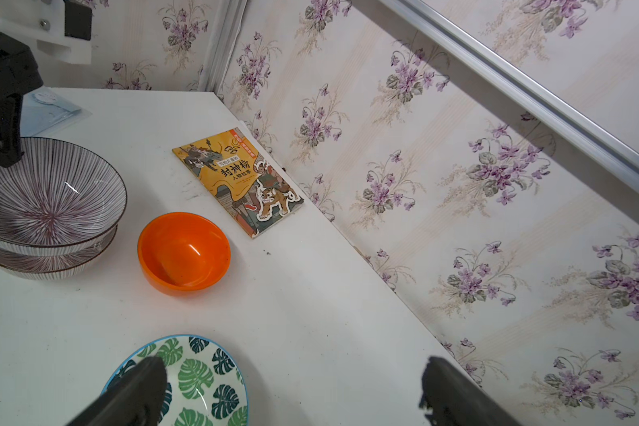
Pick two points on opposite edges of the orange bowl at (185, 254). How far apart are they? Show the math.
Actual span ≈ 10.3 cm
Edge pixels: (171, 213), (197, 290)
Apparent span = √((197 - 171)² + (290 - 213)²) = 81 px
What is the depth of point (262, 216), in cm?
51.8
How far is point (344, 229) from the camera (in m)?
0.65
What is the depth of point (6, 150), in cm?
22.9
